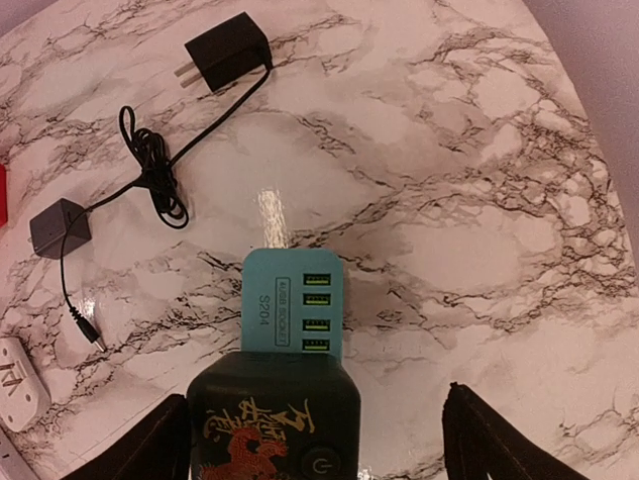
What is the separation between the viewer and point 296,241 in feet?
0.651

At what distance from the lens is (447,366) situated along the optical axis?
18.3 centimetres

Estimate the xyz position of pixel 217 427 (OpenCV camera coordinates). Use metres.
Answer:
(-0.032, 0.059, 0.095)

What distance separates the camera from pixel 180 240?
20.1 centimetres

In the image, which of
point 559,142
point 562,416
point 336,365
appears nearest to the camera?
point 336,365

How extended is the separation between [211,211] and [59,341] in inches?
5.87

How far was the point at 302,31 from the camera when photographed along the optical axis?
0.738ft

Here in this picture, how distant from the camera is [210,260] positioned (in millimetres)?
198

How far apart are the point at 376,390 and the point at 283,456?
0.100 m

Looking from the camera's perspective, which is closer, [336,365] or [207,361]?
[336,365]

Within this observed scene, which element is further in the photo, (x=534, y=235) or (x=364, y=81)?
(x=364, y=81)

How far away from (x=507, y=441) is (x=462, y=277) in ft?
0.446

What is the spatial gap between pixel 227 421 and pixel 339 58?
225 millimetres

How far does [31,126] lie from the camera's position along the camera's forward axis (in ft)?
0.735

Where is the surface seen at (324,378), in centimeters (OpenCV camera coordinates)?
(0.2, 4.4, 10.4)

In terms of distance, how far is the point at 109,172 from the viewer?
0.211 metres

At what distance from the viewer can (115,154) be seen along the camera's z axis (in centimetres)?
21.3

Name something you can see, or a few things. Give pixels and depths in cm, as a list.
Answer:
- black cube plug [274,423]: 9.6 cm
- teal USB socket [294,301]: 16.2 cm
- black charger [227,43]: 19.6 cm
